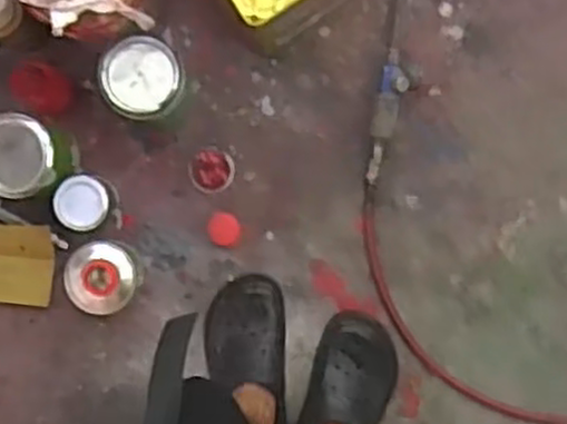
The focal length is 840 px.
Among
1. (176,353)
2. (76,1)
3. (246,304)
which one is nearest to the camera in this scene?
(176,353)

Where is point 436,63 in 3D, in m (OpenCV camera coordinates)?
(0.220, -0.213, 1.232)

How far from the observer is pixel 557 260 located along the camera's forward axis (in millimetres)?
1222

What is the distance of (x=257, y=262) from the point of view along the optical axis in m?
1.248

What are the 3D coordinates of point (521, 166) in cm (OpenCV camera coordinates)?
(34.4, -6.5, 123.0)

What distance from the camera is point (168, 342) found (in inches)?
29.13

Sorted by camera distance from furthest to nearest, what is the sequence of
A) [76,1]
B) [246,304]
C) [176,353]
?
[246,304] > [76,1] > [176,353]

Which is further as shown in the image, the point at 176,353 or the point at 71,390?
the point at 71,390

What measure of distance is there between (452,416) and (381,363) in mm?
142

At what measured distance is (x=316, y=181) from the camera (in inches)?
48.30

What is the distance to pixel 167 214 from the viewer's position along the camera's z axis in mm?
1231

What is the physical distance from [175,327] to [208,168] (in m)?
0.512

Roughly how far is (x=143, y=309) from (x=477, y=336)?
19.35 inches

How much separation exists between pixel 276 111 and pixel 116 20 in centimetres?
28.4

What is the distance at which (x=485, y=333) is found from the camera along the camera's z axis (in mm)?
1227

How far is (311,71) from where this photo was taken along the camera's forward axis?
1.233m

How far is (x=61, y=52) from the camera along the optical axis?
123.0cm

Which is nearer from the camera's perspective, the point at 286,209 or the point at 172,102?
the point at 172,102

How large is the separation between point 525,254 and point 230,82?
494 mm

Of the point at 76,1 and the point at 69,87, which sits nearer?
the point at 76,1

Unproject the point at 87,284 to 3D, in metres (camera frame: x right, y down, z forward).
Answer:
(-0.280, 0.103, 1.188)

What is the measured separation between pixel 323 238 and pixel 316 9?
12.93 inches

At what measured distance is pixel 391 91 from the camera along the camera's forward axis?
1.162m
